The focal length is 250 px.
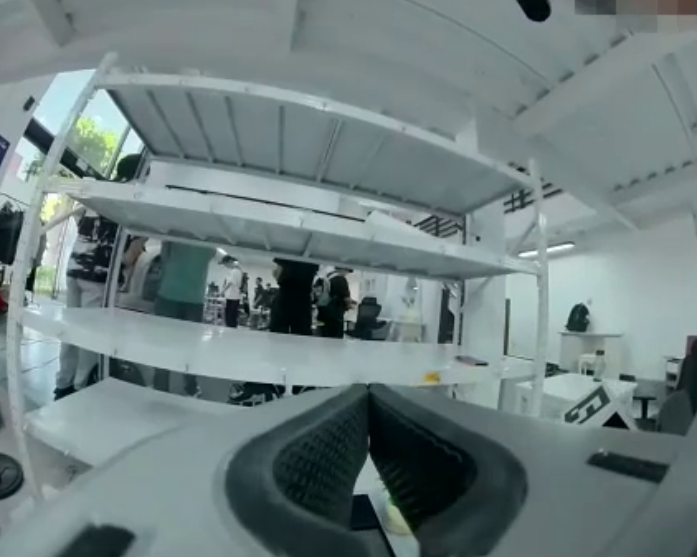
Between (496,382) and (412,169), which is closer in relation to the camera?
(412,169)

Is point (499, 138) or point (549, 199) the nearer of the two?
point (499, 138)

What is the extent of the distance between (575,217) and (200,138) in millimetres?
4731

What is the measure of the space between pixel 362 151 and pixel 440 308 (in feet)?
9.680

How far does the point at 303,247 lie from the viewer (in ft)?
3.666

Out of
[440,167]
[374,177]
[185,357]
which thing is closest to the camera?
[185,357]

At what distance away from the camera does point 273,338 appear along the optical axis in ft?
3.503

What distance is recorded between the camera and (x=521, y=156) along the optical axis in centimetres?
170.8

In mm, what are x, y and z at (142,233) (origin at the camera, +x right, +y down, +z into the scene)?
(-1054, -211, 1068)

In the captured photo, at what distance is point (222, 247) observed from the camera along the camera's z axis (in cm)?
118.0

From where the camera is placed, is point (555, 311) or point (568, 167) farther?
point (555, 311)

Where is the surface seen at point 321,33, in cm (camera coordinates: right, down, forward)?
(-21.2, -163.6, 123.4)

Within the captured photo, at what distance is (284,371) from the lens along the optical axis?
639 mm

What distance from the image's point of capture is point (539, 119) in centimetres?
145.8

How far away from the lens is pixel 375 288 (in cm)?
545.5

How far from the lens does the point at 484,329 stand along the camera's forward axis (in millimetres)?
1388

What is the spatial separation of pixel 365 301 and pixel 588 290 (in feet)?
13.898

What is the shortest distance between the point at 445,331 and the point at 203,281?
3242 mm

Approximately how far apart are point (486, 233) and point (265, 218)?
135.6 cm

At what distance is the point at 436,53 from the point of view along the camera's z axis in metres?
1.273

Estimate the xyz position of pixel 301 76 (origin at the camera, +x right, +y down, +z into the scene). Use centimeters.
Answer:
(-33.6, -134.5, 136.5)

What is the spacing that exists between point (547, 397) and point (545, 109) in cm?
210.7

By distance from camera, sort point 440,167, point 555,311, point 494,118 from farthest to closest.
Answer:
point 555,311
point 494,118
point 440,167
